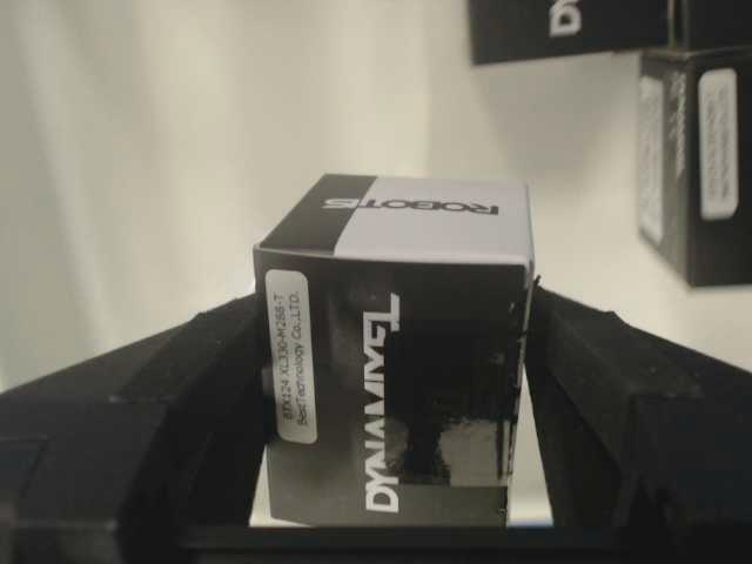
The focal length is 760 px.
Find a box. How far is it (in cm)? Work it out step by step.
Position in the image: (395, 281)
Opposite edges: (270, 349), (522, 352)
Span in the image = sqrt((522 - 270)^2 + (352 - 349)^2) = 252 px
Actual span: about 4.3 cm
Distance = focal length * actual span / span in the image = 760 * 4.3 / 252 = 13.0 cm
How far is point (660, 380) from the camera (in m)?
0.095
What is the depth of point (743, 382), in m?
0.095
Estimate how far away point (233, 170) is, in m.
0.263
